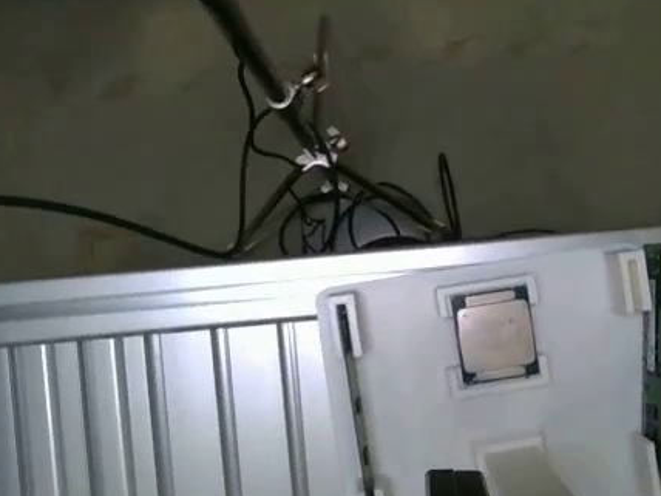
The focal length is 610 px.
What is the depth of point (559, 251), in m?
0.369
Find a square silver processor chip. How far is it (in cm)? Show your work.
Position in the image: (496, 340)
Endpoints: (488, 292), (501, 379)
Size in the image = sqrt((501 - 488)^2 + (379 - 292)^2) = 88 px
Actual size: about 5.1 cm
Depth = focal length * actual size / size in the image = 610 * 5.1 / 88 = 35.4 cm
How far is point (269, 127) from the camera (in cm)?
122.8
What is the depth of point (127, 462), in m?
0.356
